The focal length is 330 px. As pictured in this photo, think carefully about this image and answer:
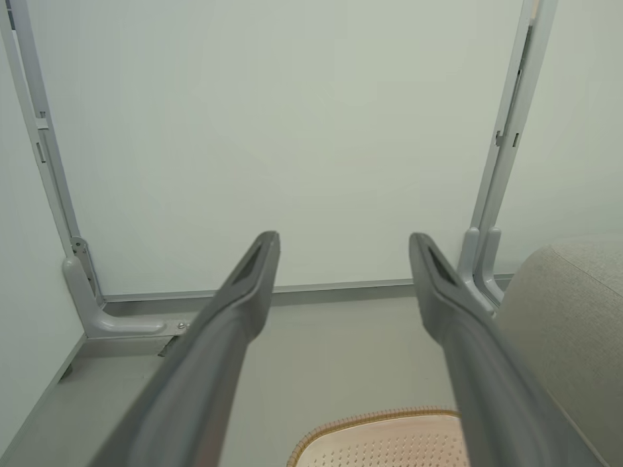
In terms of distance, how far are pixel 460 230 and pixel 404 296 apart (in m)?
0.255

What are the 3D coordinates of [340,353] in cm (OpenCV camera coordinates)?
(6.9, 28.0, 75.4)

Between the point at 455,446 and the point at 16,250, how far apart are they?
72.6 cm

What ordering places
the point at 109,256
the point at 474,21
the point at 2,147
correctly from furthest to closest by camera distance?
the point at 109,256, the point at 474,21, the point at 2,147

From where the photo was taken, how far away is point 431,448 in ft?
1.570

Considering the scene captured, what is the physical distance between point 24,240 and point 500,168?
980 millimetres

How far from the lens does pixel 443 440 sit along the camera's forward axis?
0.472 m

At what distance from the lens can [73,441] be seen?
0.566m

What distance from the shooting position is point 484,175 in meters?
0.784

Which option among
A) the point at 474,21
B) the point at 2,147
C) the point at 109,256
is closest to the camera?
the point at 2,147

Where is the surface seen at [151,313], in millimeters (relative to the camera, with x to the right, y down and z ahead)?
(-412, 207, 857)

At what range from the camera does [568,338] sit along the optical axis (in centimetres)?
48.4

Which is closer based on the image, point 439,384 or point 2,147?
point 2,147

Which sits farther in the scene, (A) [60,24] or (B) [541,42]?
(B) [541,42]

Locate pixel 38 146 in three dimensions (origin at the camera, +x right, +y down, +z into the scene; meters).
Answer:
(-0.448, -0.144, 0.537)

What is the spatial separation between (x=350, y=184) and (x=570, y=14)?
0.611 m

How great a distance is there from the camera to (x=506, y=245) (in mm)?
881

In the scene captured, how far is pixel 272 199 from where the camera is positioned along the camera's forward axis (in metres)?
0.747

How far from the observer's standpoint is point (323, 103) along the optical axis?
668 mm

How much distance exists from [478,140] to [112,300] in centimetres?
97.1

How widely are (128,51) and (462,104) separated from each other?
687 millimetres

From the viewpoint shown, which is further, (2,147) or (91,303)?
(91,303)

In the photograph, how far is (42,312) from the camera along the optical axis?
0.556m
